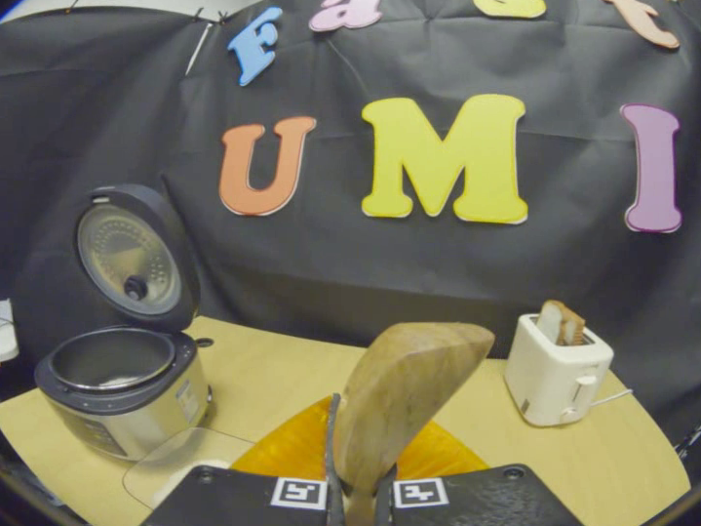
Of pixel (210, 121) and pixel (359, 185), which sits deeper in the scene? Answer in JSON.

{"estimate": "pixel (210, 121)"}

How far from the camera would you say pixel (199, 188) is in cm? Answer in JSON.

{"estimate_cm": 93.4}

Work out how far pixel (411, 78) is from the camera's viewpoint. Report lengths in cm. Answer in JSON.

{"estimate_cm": 62.9}

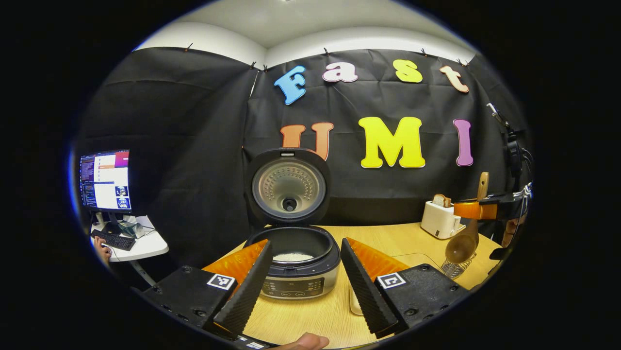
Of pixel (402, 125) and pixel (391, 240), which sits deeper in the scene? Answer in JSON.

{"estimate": "pixel (402, 125)"}

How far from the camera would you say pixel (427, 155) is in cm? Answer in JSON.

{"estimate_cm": 57.1}

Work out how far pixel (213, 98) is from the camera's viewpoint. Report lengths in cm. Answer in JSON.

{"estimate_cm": 70.5}

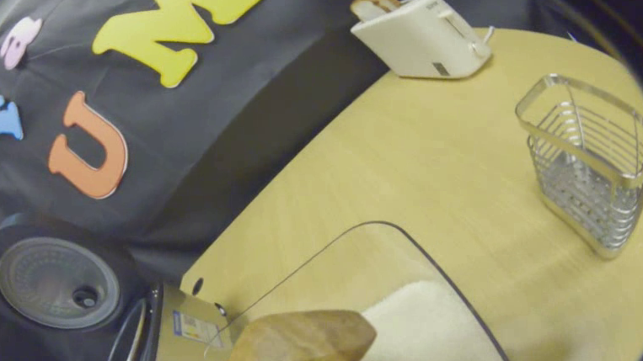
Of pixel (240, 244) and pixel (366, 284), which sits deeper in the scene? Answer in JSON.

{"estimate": "pixel (240, 244)"}

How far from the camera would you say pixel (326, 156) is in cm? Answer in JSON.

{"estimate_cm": 59.4}

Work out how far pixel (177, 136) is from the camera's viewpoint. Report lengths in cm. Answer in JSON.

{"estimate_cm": 61.0}

